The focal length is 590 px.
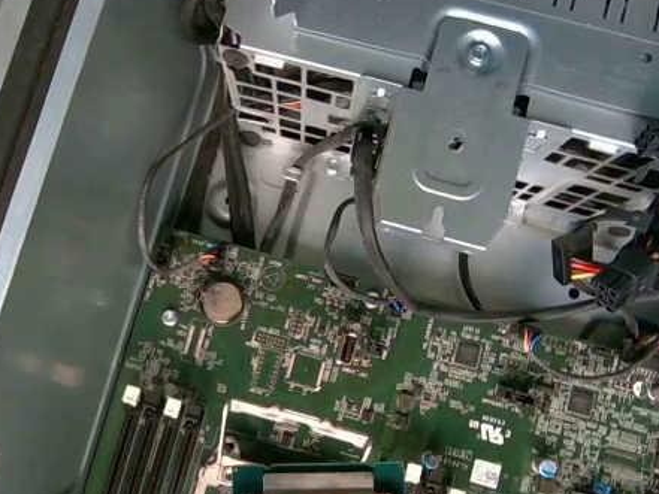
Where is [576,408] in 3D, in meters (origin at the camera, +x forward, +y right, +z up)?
(0.291, 0.119, -0.079)

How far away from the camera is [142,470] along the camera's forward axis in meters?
0.273

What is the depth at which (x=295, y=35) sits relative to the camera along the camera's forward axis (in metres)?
0.234

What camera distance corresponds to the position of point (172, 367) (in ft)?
0.935

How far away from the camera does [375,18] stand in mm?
235

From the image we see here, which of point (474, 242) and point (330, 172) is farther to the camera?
point (330, 172)

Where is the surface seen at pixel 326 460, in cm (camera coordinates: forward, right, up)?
(28.0, -0.1, -10.4)

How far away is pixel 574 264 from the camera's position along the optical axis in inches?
10.49

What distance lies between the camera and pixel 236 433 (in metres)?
0.280

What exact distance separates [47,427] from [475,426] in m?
0.195

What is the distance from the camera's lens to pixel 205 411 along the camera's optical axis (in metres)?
0.280

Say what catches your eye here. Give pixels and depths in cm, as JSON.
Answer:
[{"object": "grey drive cage", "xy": [471, 123], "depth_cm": 22.8}]

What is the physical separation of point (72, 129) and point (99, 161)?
0.094 ft

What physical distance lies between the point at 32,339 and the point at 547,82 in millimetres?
207

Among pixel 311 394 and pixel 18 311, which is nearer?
pixel 18 311

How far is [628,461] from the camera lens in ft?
0.944

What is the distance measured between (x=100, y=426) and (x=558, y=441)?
22.3 centimetres

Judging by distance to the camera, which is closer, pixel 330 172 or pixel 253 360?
pixel 253 360
